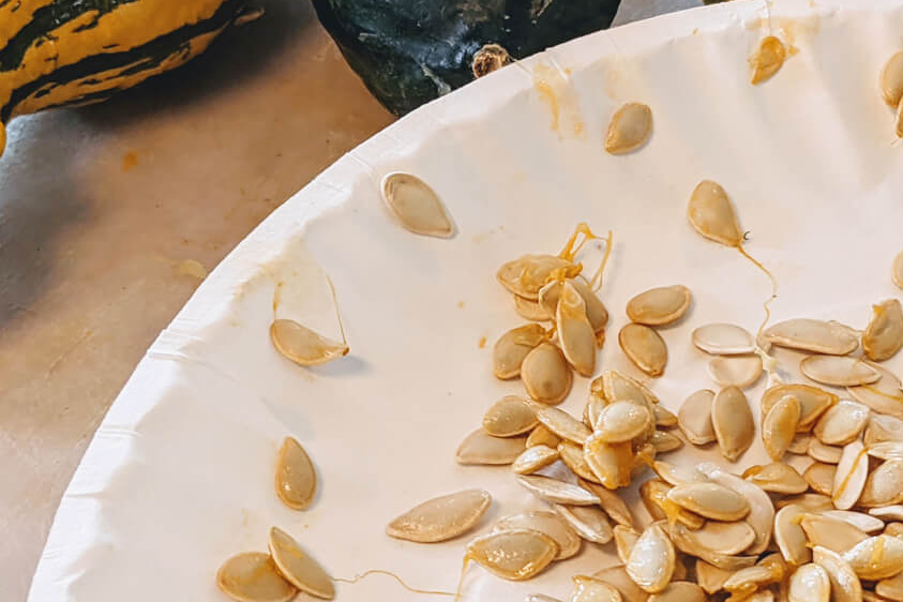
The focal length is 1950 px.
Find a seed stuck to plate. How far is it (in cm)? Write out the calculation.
Position in the image: (441, 517)
Endpoints: (387, 533), (490, 500)
Apparent span = √((490 - 387)² + (533 - 500)²) = 108 px
True span ≈ 1.6 cm
Distance = focal length · true span / apparent span = 1950 · 1.6 / 108 = 28.9 cm
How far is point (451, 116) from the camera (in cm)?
32.0
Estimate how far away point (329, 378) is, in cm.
30.2
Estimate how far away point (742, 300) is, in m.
0.326
